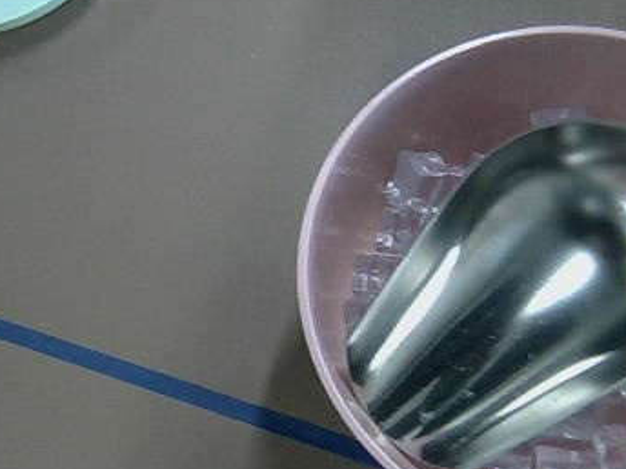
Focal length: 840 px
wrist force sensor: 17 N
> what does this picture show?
a shiny metal scoop in a pink container of small clear chunks, on a grey-brown surface with a blue stripe.
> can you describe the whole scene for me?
a pink round container sits on a grey-brown surface, holding small clear chunks that look like ice or plastic pieces, with a shiny metal scoop resting in it. a blue stripe runs across the surface at the lower left, and the edge of something mint green peeks in at the top left corner.
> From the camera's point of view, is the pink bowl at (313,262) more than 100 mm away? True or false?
True
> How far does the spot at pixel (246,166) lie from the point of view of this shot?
Close to 440 mm.
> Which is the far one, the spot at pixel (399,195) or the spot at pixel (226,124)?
the spot at pixel (226,124)
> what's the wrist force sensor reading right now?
the wrist force sensor reads 17 N.
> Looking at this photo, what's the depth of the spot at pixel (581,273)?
Depth: 332 mm.
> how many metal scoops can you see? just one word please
one
